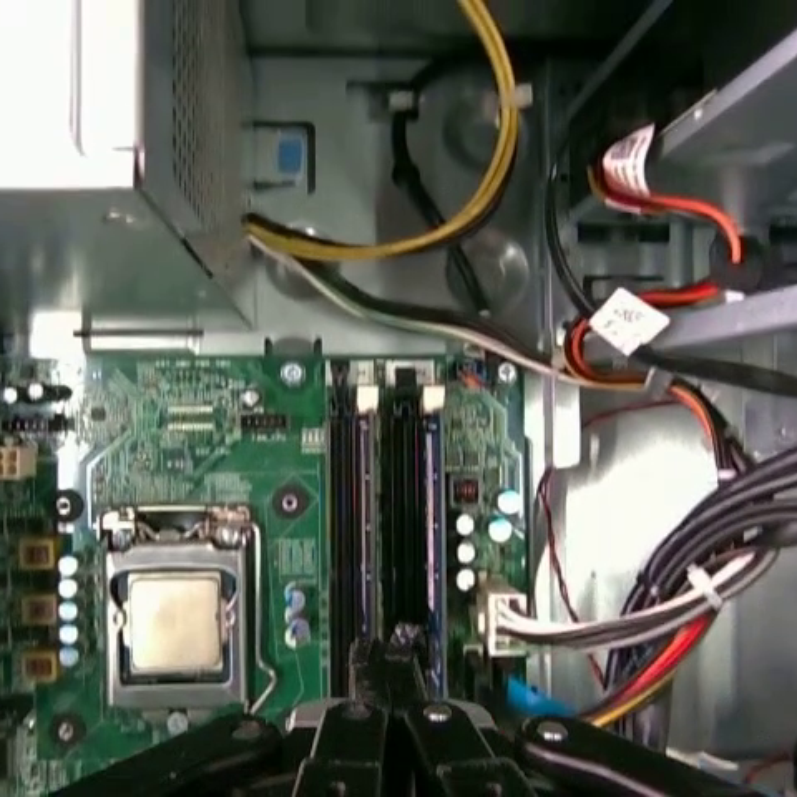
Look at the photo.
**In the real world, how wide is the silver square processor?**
3.0 cm

